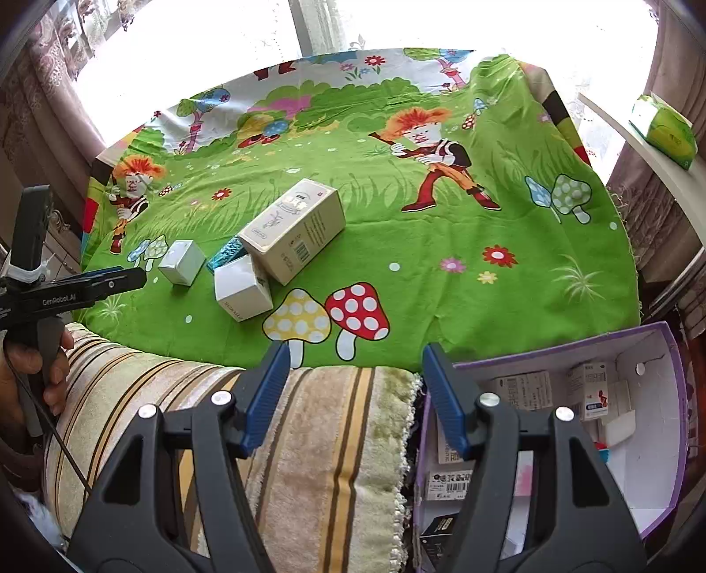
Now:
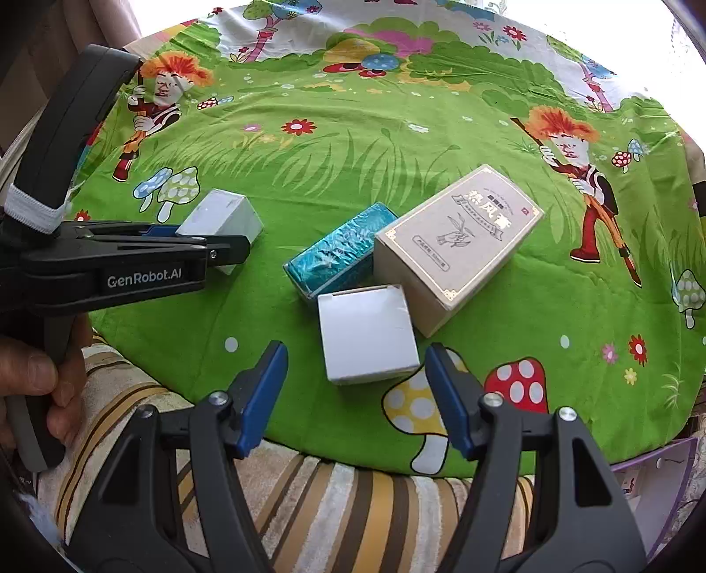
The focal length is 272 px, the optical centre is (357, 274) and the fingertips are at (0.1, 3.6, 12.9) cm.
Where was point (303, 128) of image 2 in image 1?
[224, 194]
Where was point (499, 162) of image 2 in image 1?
[349, 171]
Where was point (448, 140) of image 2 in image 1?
[312, 171]
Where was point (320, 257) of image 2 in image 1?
[219, 255]
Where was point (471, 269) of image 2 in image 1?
[277, 234]
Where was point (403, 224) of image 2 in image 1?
[249, 225]
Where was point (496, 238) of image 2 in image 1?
[296, 214]
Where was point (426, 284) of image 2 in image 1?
[254, 247]
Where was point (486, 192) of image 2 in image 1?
[296, 194]
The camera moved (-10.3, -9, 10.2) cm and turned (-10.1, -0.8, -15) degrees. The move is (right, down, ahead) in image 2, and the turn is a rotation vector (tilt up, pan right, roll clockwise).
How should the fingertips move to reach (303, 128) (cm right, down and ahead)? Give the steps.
Same point in image 1: (224, 194)
Lens distortion: too large to triangulate
Estimated depth ≈ 25.4 cm
Right of the camera ≈ -5.7 cm
Down from the camera ≈ -15.4 cm
From the fingertips = (right, down, depth) − fingertips = (-5.7, -15.4, 25.4) − (0.1, 3.6, 12.9) = (-5.8, -19.0, 12.5) cm
If I closed now, would that point be between the fingertips? no
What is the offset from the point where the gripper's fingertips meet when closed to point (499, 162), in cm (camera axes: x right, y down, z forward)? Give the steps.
Same point in image 1: (349, 171)
Lens distortion: too large to triangulate
Estimated depth ≈ 22.6 cm
Right of the camera ≈ 14.0 cm
Down from the camera ≈ -11.0 cm
From the fingertips = (right, down, depth) − fingertips = (14.0, -11.0, 22.6) − (0.1, 3.6, 12.9) = (13.9, -14.6, 9.7) cm
If I closed now, would that point be between the fingertips? no
